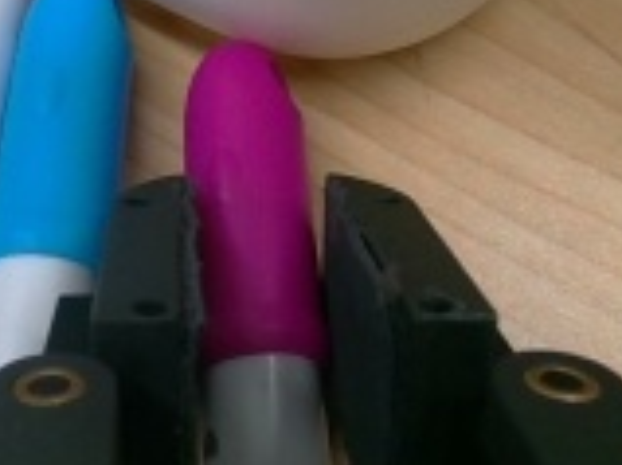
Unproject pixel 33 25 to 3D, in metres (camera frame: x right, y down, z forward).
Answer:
(-0.039, -0.029, 0.115)

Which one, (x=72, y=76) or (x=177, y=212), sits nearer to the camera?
(x=177, y=212)

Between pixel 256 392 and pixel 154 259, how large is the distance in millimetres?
16

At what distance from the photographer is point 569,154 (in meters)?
0.132

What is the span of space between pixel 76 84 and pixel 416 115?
0.170 feet

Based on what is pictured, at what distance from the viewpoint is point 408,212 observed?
86mm

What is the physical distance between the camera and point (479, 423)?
72 mm

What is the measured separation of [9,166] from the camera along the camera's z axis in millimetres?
105

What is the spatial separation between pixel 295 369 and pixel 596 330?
0.054 m

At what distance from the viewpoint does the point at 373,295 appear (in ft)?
0.242

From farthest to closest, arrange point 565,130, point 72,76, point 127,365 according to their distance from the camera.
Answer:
1. point 565,130
2. point 72,76
3. point 127,365

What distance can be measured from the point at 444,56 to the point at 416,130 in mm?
15

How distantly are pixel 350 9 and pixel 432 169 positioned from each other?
2.8cm

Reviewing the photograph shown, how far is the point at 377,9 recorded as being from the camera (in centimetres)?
11.4

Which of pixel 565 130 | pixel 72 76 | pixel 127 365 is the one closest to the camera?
pixel 127 365

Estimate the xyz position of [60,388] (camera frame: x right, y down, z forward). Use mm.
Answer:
(-19, 12, 65)

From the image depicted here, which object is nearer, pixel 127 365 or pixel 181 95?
pixel 127 365

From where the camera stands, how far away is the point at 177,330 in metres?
0.065

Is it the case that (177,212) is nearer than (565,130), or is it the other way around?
(177,212)

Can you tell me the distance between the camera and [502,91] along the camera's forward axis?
13.6 centimetres

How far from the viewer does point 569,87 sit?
138 mm

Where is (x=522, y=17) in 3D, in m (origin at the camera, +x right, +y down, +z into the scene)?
(0.034, -0.035, 0.143)

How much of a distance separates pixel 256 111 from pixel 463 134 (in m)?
0.045
